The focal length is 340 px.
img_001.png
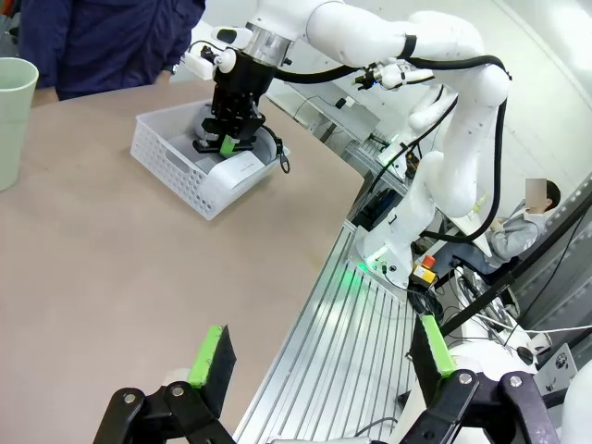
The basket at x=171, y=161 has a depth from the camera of 51.0cm.
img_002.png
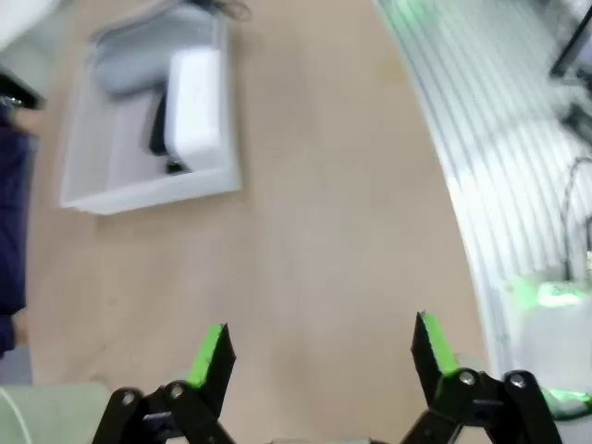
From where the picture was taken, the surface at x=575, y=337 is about 29.6cm away.
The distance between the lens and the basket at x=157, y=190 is 33.3cm.
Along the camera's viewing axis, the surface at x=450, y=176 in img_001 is 74.5cm out.
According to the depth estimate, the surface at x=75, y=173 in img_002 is 33.9cm from the camera.
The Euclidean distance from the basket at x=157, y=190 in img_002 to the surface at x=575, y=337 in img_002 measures 52.7cm.
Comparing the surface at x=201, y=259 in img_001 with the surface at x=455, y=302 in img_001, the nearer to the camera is the surface at x=201, y=259 in img_001.
